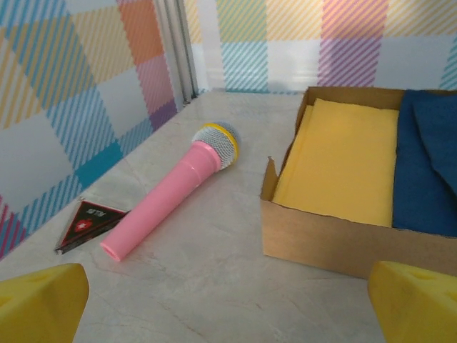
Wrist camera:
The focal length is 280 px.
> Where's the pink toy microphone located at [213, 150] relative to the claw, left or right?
left
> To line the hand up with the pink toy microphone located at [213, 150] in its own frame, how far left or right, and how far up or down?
left: 1.2 centimetres, down: 3.0 centimetres
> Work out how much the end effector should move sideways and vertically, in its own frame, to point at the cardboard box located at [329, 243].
right: 6.6 centimetres, down: 4.6 centimetres
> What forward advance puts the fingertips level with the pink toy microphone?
about 19.2 centimetres
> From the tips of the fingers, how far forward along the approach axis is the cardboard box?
about 7.1 centimetres
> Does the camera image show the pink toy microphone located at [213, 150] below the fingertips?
no
